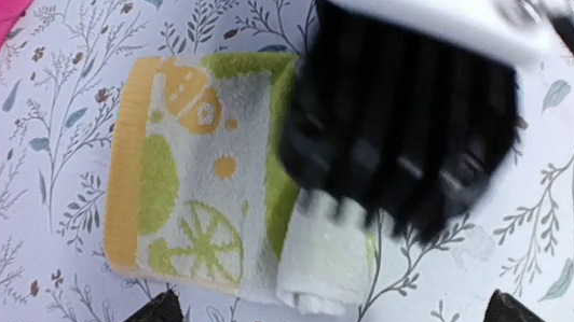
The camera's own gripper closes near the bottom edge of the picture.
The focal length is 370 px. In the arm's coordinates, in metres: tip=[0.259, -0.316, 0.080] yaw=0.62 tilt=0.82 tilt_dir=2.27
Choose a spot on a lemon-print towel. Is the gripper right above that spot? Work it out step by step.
Lemon-print towel: at (202, 195)
Going straight down, the gripper lands at: (342, 305)
Offset right in the picture ~ -0.069 m
Offset up in the picture ~ 0.047 m
Picture right, in the arm's axes = (cos(yaw), sin(yaw)) = (cos(0.62), sin(0.62)) = (0.814, 0.581)
Picture up, in the arm's axes = (-sin(yaw), cos(yaw)) = (-0.581, 0.814)
Move = offset right * picture right + offset up * picture up = -0.069 * (0.814, 0.581) + 0.047 * (-0.581, 0.814) = (-0.083, -0.002) m
Goal = tip + move = (0.259, -0.316) + (-0.083, -0.002) = (0.176, -0.318) m
Distance to move = sqrt((-0.083)**2 + (-0.002)**2) = 0.083 m
Lined up (within 0.02 m)? 0.083 >= 0.02, so no
